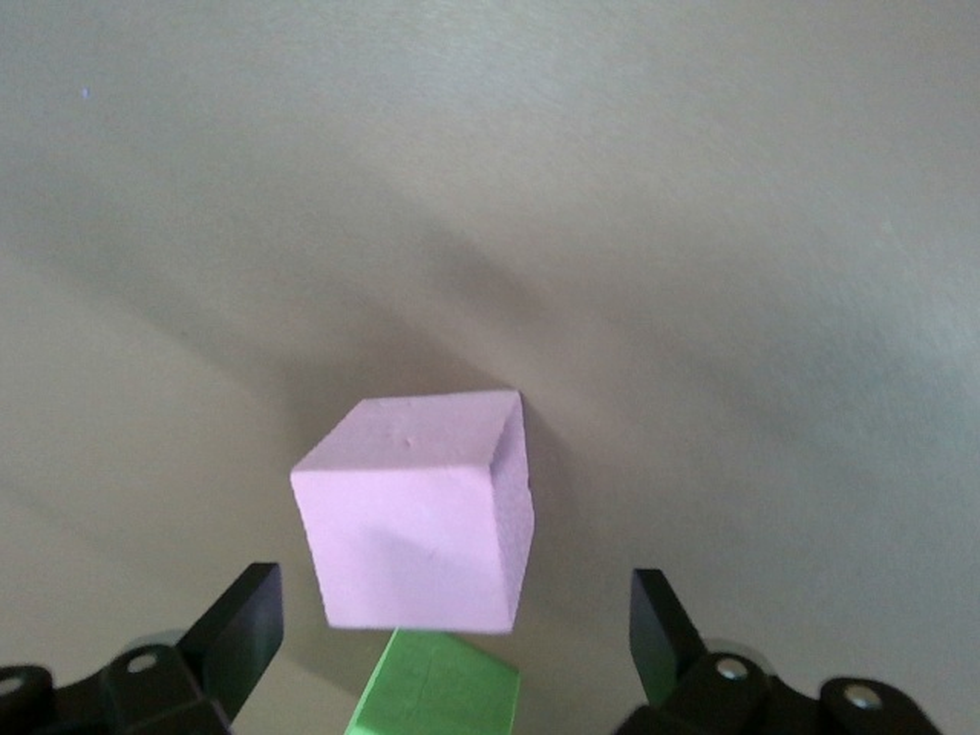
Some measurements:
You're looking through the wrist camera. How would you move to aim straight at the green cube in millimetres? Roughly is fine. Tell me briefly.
13 mm to the left and 73 mm down, roughly.
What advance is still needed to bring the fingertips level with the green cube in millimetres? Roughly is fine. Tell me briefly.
Roughly 71 mm ahead of the tips.
